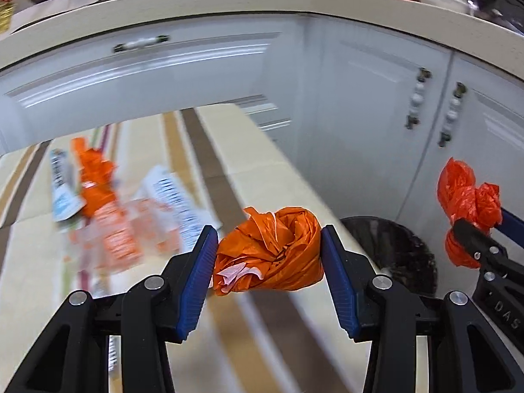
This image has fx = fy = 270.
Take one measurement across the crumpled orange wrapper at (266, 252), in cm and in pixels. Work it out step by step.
Real span ~ 3.6 cm
Endpoints: (264, 212), (268, 289)
Span in the image = sqrt((268 - 264)**2 + (289 - 212)**2) = 77 px
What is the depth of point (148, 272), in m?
0.189
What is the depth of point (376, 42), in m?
0.465
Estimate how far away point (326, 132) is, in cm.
70.8
